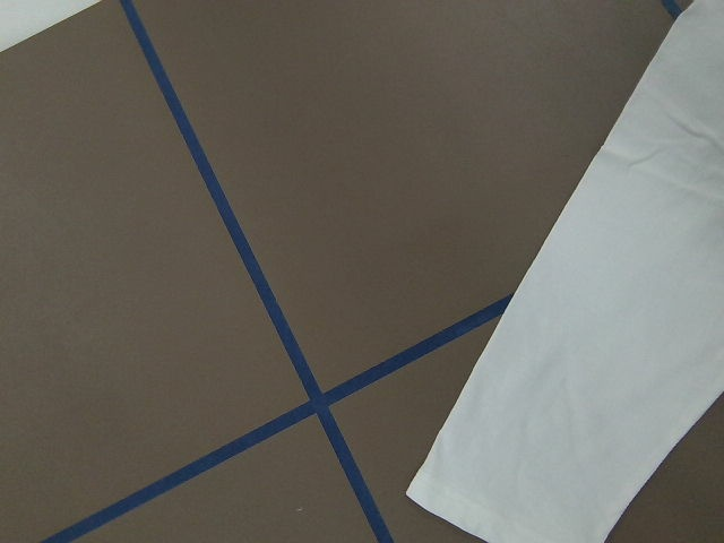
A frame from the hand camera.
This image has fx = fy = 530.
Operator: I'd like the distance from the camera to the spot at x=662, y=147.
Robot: 40.7 cm
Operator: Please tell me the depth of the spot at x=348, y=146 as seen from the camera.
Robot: 42.6 cm
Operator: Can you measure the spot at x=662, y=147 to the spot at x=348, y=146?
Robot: 24.4 cm
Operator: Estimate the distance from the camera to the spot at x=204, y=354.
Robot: 40.2 cm
